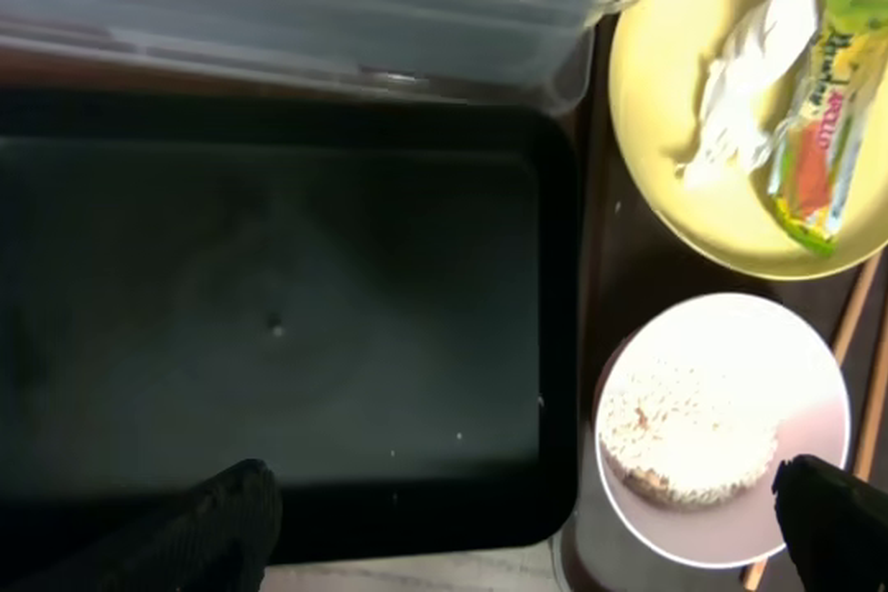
(1) Along the gripper's own up/down axis, how far is the round yellow plate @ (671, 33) from the gripper's pointing line in centimetres?
Solution: 7.4 centimeters up.
(2) Along the gripper's own up/down axis, how far is the white tissue from the gripper's pointing line in centimetres?
Solution: 7.0 centimeters up.
(3) Do I correct left or right to get aligned with the round yellow plate?
Solution: Right.
(4) How far must I push the gripper forward so the fingertips line up with the black tray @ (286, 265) in centimetres?
Solution: 15.6 centimeters.
(5) How much lateral travel brings the tool tip in line with the black tray in centimetres?
Solution: 10.9 centimeters left.
(6) Is the round yellow plate beyond where the jaws end up after a 40 centimeters advance along their pointing direction?
Solution: No.
(7) Estimate how far the white tissue sits to the left or right of the gripper tips. Use centimetres.
Solution: 11.7 centimeters right.
